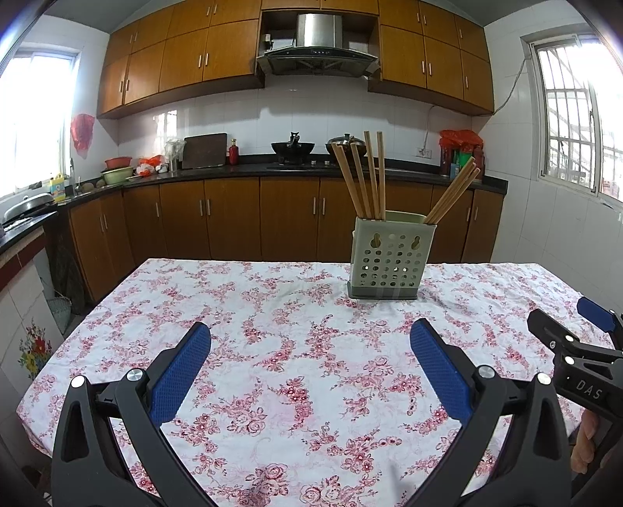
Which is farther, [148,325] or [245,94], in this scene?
[245,94]

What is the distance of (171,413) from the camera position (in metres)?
0.063

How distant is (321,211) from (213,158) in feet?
3.548

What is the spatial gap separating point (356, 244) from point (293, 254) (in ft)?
4.169

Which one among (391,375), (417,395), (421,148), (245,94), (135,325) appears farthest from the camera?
(421,148)

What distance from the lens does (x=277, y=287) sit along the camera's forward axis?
43.5cm

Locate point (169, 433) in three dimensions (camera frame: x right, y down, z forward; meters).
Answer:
(-0.140, 0.178, 0.156)

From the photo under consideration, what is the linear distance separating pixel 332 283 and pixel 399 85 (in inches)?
69.53

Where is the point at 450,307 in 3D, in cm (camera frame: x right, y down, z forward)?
(25.4, 9.9, 37.7)

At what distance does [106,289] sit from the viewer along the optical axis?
1.259 m

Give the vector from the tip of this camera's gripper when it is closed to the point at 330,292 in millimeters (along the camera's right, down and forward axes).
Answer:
(36, 34, 295)

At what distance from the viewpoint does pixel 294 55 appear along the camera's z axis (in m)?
1.233

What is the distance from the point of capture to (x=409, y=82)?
4.417 feet

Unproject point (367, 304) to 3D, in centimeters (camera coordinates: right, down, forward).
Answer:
(9.7, 8.6, 39.7)

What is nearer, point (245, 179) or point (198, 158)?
point (245, 179)

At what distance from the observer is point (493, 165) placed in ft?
5.122

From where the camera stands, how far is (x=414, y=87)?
1.386 meters

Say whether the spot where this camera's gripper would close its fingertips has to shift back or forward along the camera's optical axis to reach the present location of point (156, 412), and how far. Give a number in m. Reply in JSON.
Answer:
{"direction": "back", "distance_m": 0.076}

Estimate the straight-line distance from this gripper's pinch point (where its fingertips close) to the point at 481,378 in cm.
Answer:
9.3

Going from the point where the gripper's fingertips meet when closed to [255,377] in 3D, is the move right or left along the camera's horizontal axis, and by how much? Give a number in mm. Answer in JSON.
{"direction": "left", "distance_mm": 64}

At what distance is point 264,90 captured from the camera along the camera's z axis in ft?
5.505

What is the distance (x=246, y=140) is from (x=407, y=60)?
1.484m

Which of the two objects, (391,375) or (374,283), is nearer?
(391,375)

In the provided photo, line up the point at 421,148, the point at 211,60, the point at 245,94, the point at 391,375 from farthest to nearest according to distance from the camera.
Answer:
the point at 421,148
the point at 245,94
the point at 211,60
the point at 391,375

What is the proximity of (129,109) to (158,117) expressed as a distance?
1.110ft

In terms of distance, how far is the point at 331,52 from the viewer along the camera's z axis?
1204 mm

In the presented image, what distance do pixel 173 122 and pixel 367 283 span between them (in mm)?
2301
